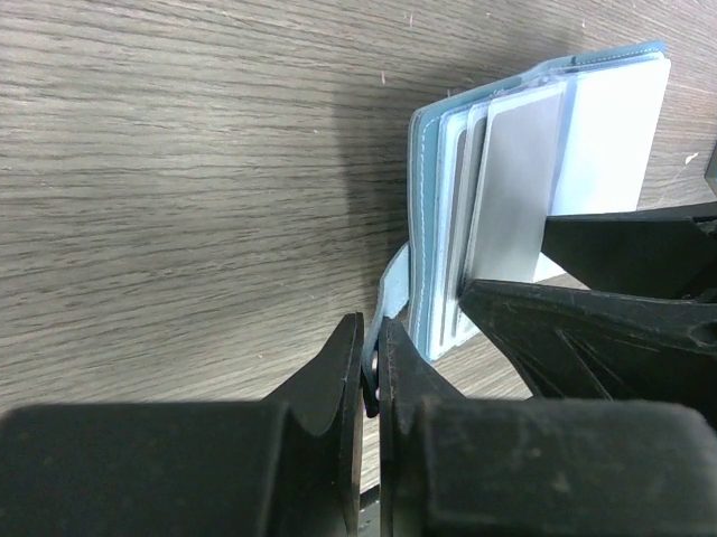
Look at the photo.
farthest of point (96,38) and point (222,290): Point (222,290)
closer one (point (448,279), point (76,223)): Point (76,223)
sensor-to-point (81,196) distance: 117 mm
